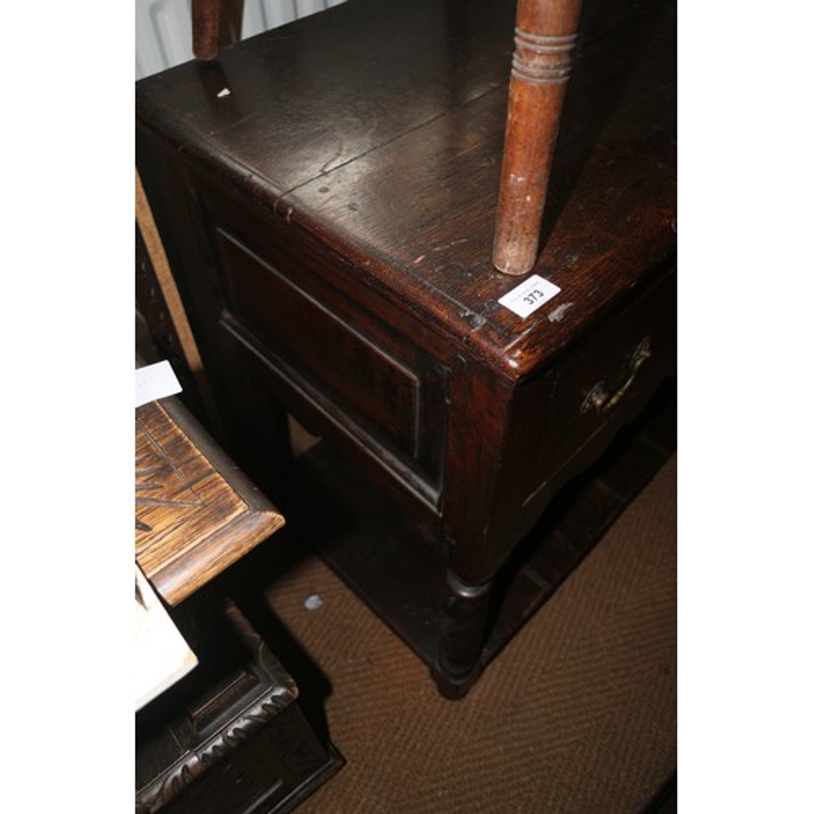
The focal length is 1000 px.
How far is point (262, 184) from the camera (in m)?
0.98
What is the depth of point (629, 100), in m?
1.08
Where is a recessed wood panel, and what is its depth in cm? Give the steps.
Position in the image: (321, 345)
Endpoints: (217, 238), (417, 430)
Span in pixels = √((417 - 217)² + (430 - 238)²) = 277 px
Actual span ≈ 30.0 cm
Depth = focal length · actual span / span in pixels = 1000 · 30.0 / 277 = 108.3 cm
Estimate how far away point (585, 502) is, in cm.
159.8
